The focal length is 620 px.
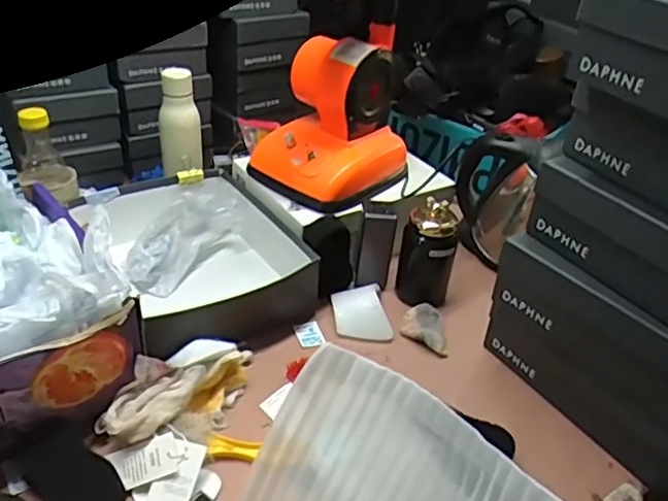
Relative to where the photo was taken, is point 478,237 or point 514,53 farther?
point 514,53

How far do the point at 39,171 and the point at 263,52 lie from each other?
44.0 cm

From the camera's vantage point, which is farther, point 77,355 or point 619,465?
point 619,465

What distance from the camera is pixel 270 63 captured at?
1153 mm

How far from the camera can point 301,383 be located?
1.647 ft

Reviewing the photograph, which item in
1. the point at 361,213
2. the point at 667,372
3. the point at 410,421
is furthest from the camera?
the point at 361,213

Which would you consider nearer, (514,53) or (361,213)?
(361,213)

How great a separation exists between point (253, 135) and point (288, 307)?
1.227 ft

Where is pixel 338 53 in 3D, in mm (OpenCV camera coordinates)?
(7, -278, 877)

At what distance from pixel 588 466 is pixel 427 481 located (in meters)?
0.34

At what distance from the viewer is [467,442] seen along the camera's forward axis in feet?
1.42

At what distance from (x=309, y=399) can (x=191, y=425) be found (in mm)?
229

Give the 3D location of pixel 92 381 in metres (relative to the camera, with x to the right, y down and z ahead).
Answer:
(-0.259, 0.141, 0.668)

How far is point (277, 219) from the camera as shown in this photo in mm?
902

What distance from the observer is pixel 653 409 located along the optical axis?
65.2 centimetres

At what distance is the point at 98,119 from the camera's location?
3.361 ft

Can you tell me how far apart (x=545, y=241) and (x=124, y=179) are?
29.33 inches

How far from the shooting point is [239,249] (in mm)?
992

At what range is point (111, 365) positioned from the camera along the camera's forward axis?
2.204ft

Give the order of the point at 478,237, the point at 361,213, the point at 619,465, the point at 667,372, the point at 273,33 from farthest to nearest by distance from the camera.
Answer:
the point at 273,33, the point at 478,237, the point at 361,213, the point at 619,465, the point at 667,372

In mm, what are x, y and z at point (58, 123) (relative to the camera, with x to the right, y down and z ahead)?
(-445, -205, 1005)

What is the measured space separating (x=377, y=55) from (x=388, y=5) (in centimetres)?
169.2

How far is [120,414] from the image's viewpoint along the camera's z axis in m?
0.65
